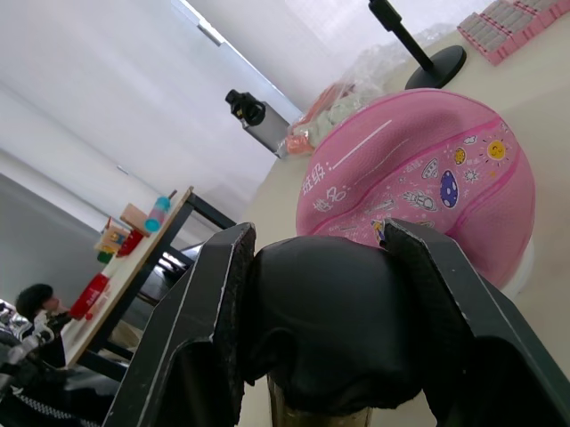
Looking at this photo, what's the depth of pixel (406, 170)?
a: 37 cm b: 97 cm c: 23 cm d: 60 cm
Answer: c
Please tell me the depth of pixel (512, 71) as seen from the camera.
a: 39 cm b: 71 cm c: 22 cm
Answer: a
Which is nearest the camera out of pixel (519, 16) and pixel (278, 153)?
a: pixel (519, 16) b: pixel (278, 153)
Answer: a
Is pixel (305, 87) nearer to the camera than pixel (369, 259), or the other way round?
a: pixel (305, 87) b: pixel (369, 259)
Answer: b
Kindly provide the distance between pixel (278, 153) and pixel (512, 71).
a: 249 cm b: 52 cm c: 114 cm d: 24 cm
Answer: b
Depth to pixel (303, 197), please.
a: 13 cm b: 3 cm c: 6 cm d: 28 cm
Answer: d
